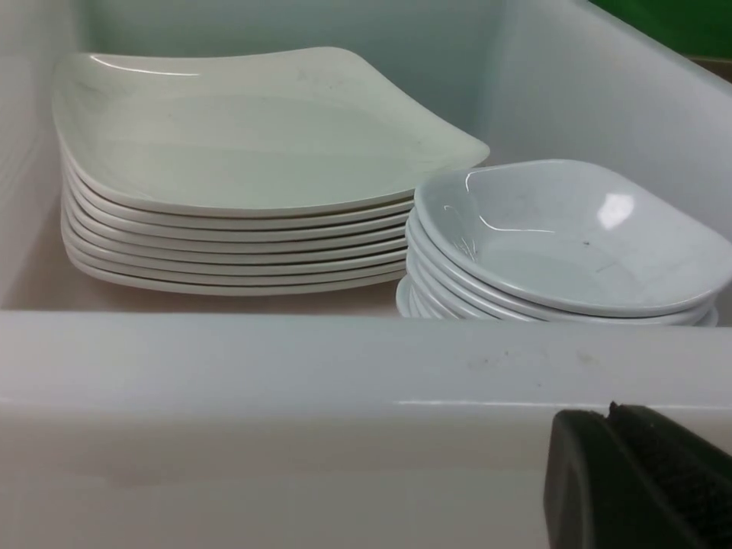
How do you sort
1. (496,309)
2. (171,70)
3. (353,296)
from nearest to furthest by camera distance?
1. (496,309)
2. (353,296)
3. (171,70)

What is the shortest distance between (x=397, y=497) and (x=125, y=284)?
0.831 ft

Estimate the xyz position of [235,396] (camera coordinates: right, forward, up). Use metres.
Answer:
(-0.026, 0.134, -0.024)

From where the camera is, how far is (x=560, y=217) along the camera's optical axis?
1.142 ft

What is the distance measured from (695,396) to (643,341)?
17 millimetres

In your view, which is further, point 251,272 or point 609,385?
point 251,272

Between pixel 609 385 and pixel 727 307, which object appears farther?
pixel 727 307

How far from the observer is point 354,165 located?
44.6 cm

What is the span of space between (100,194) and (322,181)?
0.450ft

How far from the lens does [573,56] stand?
18.63 inches

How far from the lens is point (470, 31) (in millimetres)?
587

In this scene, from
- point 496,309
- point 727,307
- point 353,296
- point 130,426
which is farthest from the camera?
point 353,296

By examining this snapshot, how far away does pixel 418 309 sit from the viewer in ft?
1.017

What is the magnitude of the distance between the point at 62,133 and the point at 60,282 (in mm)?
86

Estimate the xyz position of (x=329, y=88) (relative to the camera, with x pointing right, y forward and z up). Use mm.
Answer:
(-28, 528, 143)

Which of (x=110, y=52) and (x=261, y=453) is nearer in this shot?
(x=261, y=453)

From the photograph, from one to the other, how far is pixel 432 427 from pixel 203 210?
0.222m

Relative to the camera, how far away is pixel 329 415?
0.134 meters

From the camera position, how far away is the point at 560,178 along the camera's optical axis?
0.353 m

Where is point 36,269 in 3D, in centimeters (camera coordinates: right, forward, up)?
(-19.7, 40.9, 0.3)

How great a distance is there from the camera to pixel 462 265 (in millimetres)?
279

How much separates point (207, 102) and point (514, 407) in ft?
1.340

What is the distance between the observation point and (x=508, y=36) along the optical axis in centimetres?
57.5
